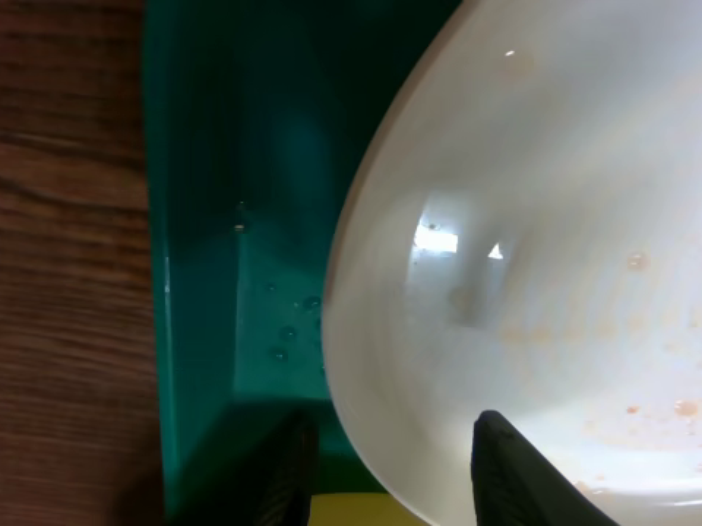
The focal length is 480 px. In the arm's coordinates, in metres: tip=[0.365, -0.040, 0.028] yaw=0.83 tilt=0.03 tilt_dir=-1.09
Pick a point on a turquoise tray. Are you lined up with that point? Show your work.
Turquoise tray: at (274, 73)
Spot straight below the gripper: (392, 379)
Gap right in the picture ≈ -0.025 m
Gap up in the picture ≈ 0.063 m
Picture right, in the arm's axes = (cos(yaw), sin(yaw)) = (cos(0.83), sin(0.83)) = (0.675, 0.738)
Picture up, in the arm's axes = (-sin(yaw), cos(yaw)) = (-0.738, 0.675)
Move = gap right × picture right + gap up × picture up = -0.025 × (0.675, 0.738) + 0.063 × (-0.738, 0.675) = (-0.063, 0.024) m
Target = tip + move = (0.365, -0.040) + (-0.063, 0.024) = (0.302, -0.016) m
Distance to move = √((-0.063)² + 0.024²) = 0.067 m
Lined up (within 0.02 m)? 0.067 ≥ 0.02, so no
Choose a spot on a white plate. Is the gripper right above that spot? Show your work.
White plate: at (616, 148)
Spot straight below the gripper: (392, 379)
Gap right in the picture ≈ 0.043 m
Gap up in the picture ≈ 0.052 m
Picture right, in the arm's axes = (cos(yaw), sin(yaw)) = (cos(0.83), sin(0.83)) = (0.675, 0.738)
Picture up, in the arm's axes = (-sin(yaw), cos(yaw)) = (-0.738, 0.675)
Move = gap right × picture right + gap up × picture up = 0.043 × (0.675, 0.738) + 0.052 × (-0.738, 0.675) = (-0.009, 0.067) m
Target = tip + move = (0.365, -0.040) + (-0.009, 0.067) = (0.356, 0.027) m
Distance to move = √((-0.009)² + 0.067²) = 0.068 m
Lined up (within 0.02 m)? 0.068 ≥ 0.02, so no
